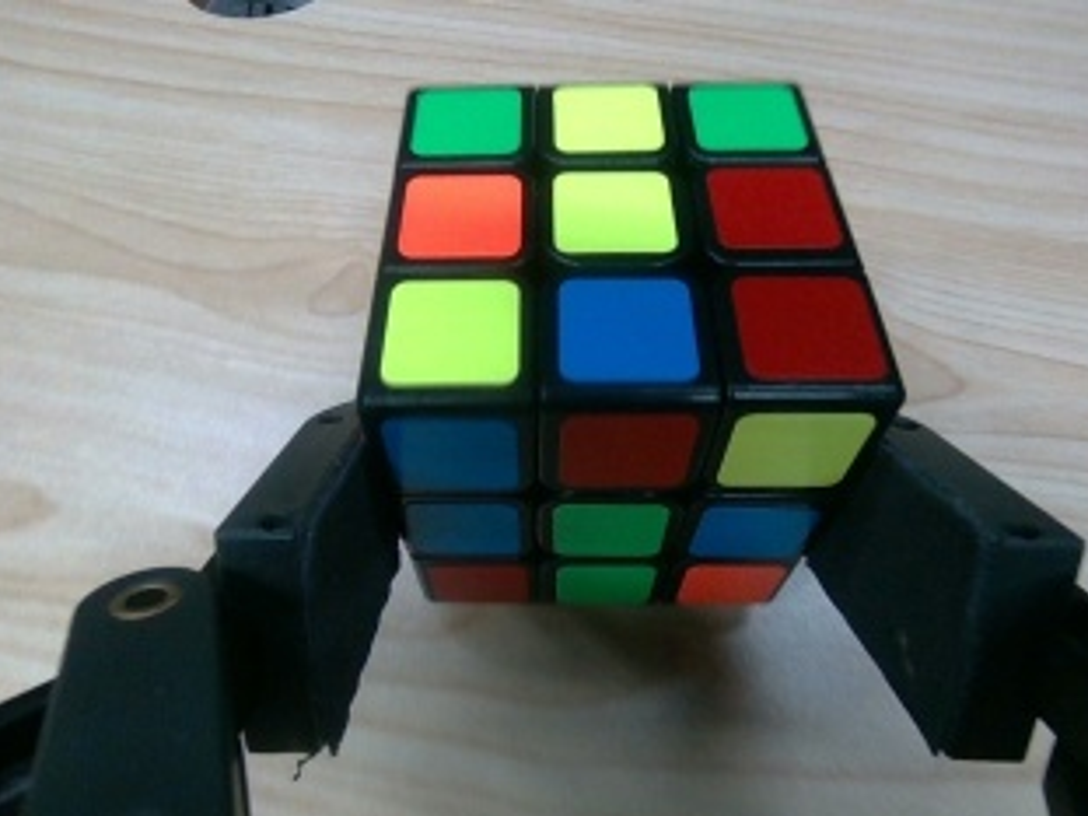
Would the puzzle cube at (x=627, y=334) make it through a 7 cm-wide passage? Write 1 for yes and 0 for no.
1
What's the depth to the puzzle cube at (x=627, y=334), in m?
0.072 m
